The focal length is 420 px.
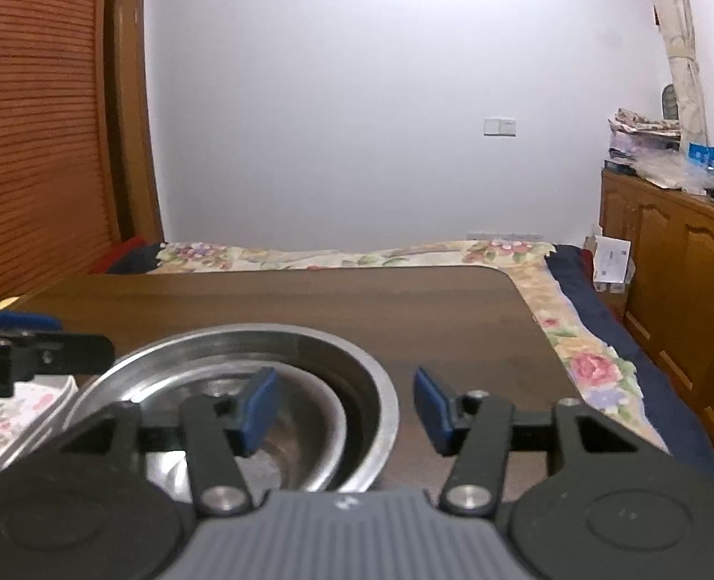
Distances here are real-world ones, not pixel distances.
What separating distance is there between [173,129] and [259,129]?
55.0 centimetres

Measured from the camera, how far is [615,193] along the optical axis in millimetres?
1751

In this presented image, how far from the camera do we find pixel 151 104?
6.807ft

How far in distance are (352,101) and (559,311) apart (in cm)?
153.0

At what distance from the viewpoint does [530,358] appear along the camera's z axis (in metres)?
0.301

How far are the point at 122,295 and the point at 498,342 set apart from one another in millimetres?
455

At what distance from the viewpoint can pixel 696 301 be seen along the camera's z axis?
1.089 metres

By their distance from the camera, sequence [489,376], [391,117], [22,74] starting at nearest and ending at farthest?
[489,376] < [22,74] < [391,117]

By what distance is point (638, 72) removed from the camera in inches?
64.71

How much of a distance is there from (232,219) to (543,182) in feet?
5.699

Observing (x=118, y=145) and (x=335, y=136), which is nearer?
(x=118, y=145)

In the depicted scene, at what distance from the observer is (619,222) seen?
1.747 metres

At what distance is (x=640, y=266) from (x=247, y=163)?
2.053m

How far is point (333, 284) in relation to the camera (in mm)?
472

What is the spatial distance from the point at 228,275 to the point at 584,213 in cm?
208.7

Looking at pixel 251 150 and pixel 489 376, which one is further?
pixel 251 150

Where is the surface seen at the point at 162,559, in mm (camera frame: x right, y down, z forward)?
(-26, 36, 42)

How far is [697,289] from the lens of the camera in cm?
107.8

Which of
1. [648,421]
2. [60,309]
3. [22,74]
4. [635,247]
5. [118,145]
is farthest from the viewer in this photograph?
[635,247]

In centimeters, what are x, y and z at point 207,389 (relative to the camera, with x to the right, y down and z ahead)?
(-7.3, 4.9, 19.0)

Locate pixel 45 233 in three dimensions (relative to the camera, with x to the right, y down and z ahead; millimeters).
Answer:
(-900, -156, 944)

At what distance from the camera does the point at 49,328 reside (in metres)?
0.170
